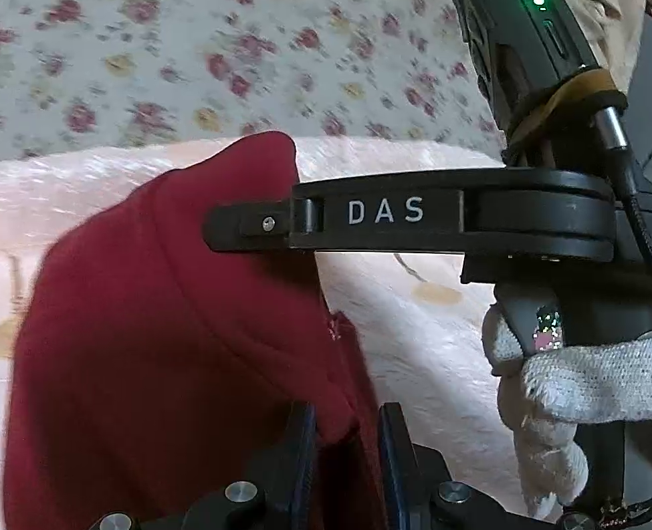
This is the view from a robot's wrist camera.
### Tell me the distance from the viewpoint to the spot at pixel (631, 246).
Around 7.7 centimetres.

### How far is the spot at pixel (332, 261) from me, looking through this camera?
Around 40.1 centimetres.

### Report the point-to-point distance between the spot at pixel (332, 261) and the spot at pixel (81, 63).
Around 30.7 centimetres.

